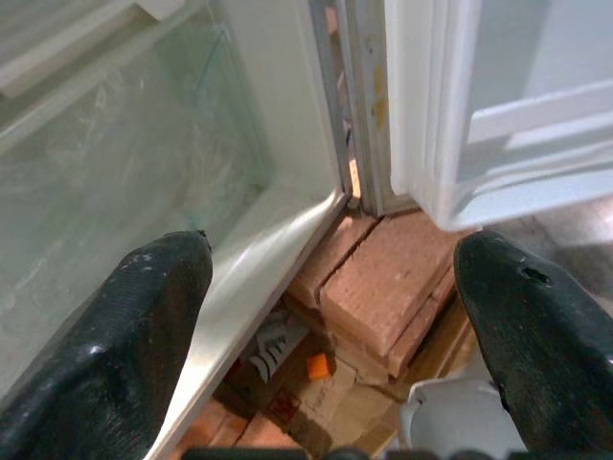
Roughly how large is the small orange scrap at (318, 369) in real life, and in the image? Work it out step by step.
Physical span ≈ 3.4 cm
Endpoints: (314, 355), (322, 378)
Span in pixels = sqrt((322 - 314)^2 + (378 - 355)^2) = 24 px
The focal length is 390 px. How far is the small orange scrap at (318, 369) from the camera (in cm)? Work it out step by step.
Distance = focal length * physical span / span in pixels = 390 * 3.4 / 24 = 55.2 cm
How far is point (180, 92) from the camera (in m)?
0.34
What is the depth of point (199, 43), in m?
0.33
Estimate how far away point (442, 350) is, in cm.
53.9
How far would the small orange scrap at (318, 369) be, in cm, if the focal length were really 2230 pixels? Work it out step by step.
Distance = focal length * physical span / span in pixels = 2230 * 3.4 / 24 = 315.9 cm
